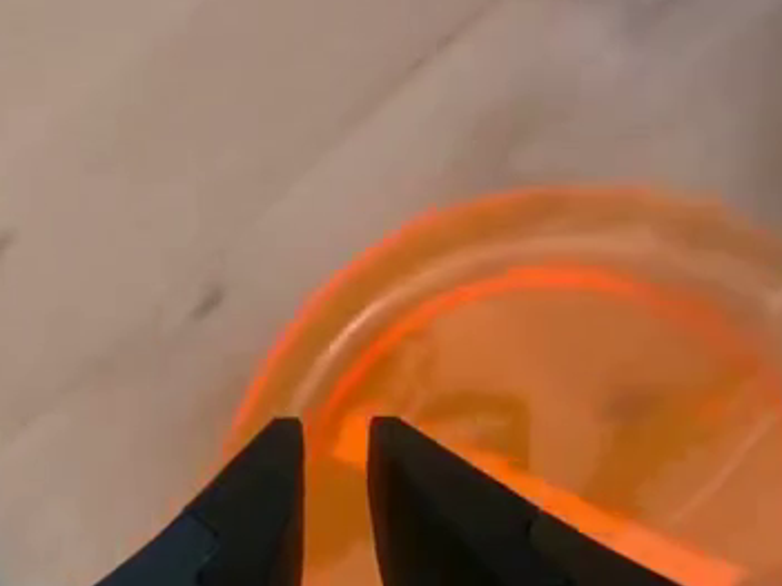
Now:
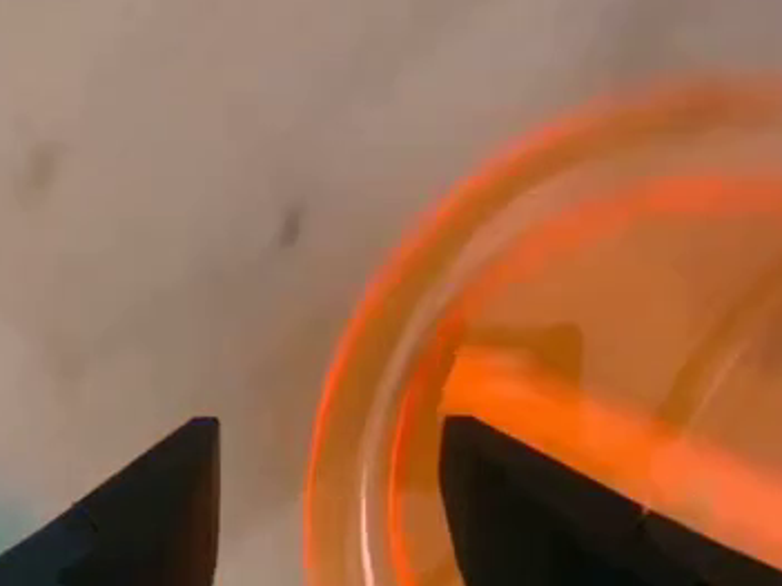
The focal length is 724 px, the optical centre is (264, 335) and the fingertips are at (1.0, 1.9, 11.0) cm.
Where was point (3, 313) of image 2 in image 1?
out of view
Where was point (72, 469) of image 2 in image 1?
[16, 519]
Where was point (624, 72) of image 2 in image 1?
[489, 175]
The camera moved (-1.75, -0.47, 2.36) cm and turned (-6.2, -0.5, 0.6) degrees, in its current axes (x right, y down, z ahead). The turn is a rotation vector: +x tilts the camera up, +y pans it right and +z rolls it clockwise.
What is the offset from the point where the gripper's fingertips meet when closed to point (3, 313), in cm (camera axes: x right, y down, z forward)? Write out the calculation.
Match in image 1: out of view, so can't triangulate
Estimated depth ≈ 15.0 cm
Right of the camera = (x - centre x) * depth / focal length = (3 - 264) * 15.0 / 724 = -5.4 cm
Down from the camera = (y - centre y) * depth / focal length = (313 - 335) * 15.0 / 724 = -0.5 cm
Offset = (right, down, depth) - fingertips = (-5.4, -0.5, 15.0) - (1.0, 1.9, 11.0) = (-6.4, -2.4, 4.0) cm
Is that point where the fingertips would close? no
